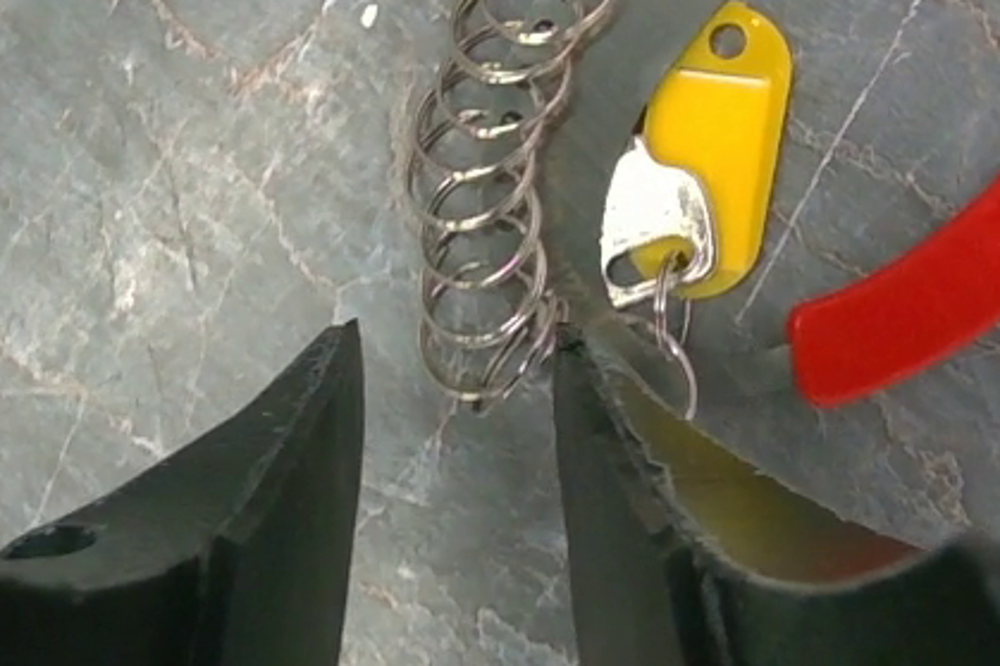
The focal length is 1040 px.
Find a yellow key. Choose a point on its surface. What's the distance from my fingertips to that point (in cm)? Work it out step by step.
Where the fingertips would meet: at (456, 346), depth ≈ 15.0 cm
Yellow key: at (721, 96), depth ≈ 17.1 cm
Forward = object depth - fingertip depth = 17.1 - 15.0 = 2.1 cm
Right of the fingertips ≈ 4.4 cm
Down from the fingertips ≈ -3.9 cm
Distance = sqrt(forward^2 + right^2 + down^2) = sqrt(2.1^2 + 4.4^2 + (-3.9)^2) = 6.2 cm
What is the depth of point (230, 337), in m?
0.182
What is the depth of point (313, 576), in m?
0.097
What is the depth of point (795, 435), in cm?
17.1
